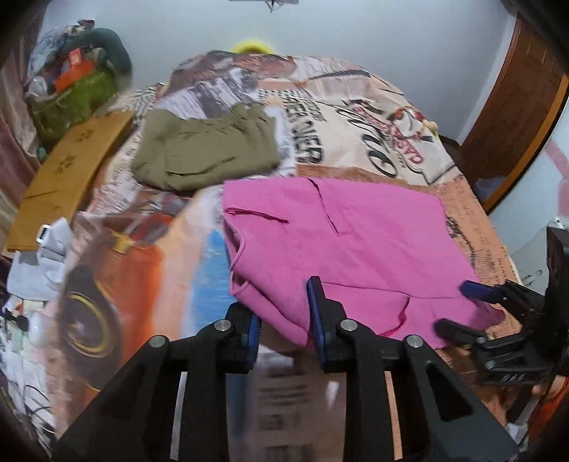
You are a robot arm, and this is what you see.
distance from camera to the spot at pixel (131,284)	20.2 centimetres
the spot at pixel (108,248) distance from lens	22.4 centimetres
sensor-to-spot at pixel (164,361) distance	5.6 centimetres
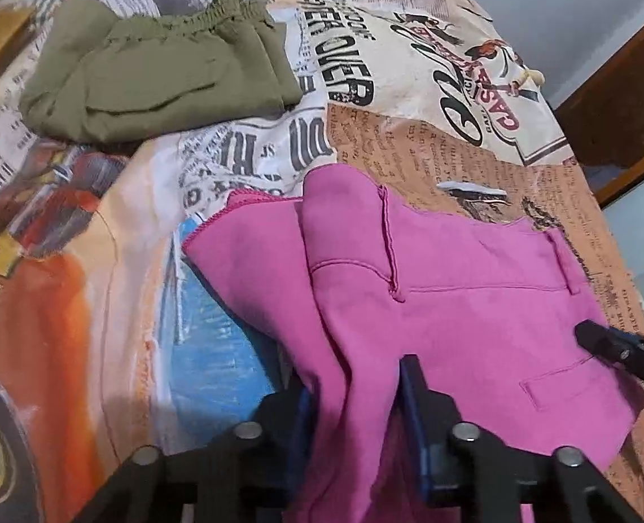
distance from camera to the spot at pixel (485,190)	31.8 centimetres
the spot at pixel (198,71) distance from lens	25.7 centimetres
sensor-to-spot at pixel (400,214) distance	15.2 centimetres
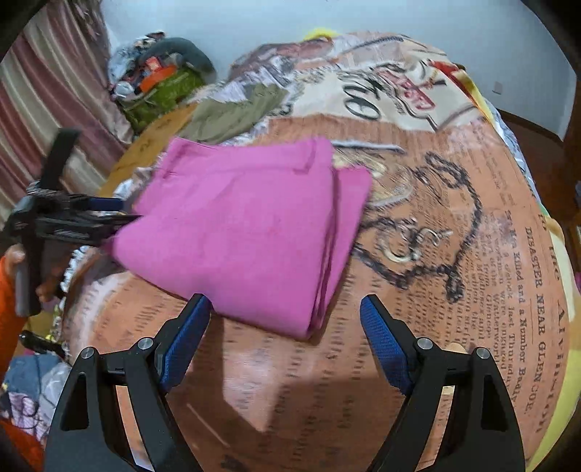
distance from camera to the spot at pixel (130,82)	117.9 centimetres
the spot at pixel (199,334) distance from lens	9.3 centimetres
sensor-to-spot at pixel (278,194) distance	15.8 centimetres
